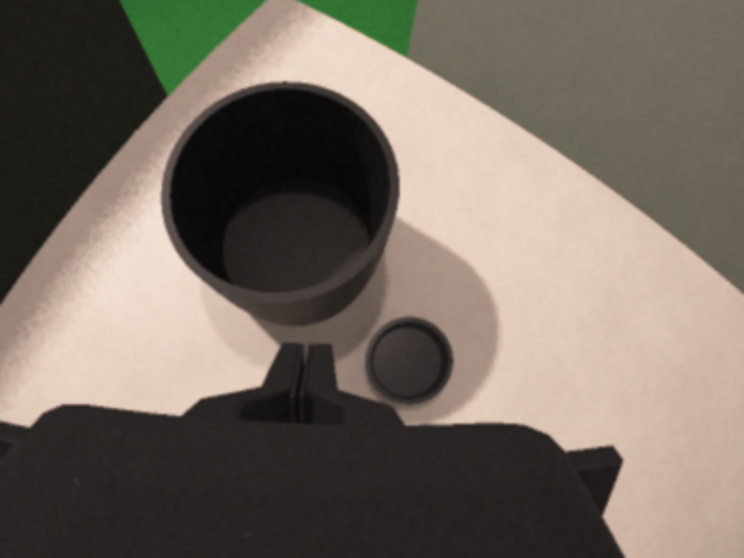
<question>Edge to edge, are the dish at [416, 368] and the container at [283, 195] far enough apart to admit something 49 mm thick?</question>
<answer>no</answer>
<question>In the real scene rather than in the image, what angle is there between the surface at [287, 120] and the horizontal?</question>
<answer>approximately 89 deg</answer>
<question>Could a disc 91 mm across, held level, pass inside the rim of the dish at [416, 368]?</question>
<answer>no</answer>
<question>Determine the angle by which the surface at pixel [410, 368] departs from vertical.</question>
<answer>approximately 90 deg</answer>
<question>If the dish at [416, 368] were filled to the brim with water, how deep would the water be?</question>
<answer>approximately 12 mm</answer>
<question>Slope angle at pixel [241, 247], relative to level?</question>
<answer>approximately 0 deg</answer>
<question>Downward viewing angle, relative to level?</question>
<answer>approximately 76 deg</answer>
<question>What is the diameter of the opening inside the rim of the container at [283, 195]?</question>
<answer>approximately 105 mm</answer>
